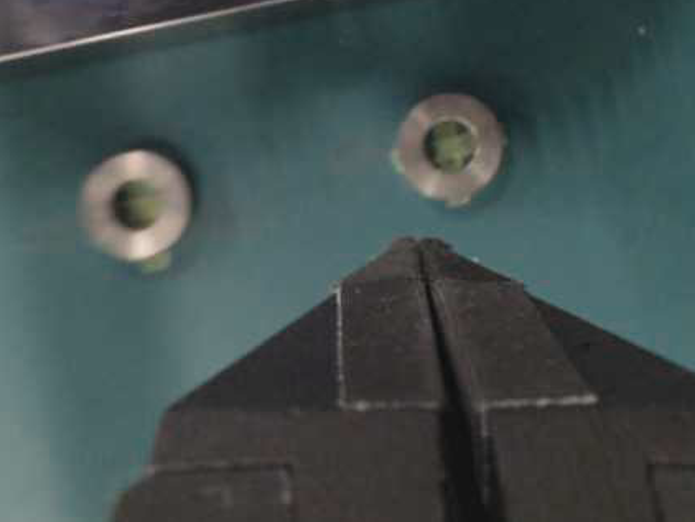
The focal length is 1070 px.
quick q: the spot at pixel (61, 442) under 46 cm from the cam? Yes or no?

Yes.

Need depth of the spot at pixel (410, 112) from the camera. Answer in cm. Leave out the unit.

24.4

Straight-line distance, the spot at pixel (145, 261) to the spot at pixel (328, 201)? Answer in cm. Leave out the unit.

4.5

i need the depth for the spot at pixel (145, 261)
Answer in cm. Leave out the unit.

24.9

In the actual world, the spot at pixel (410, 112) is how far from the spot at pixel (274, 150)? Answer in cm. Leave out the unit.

3.3

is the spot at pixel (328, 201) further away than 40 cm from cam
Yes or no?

No.

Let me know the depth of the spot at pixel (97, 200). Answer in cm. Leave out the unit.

24.4

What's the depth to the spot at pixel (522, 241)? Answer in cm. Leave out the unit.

24.6

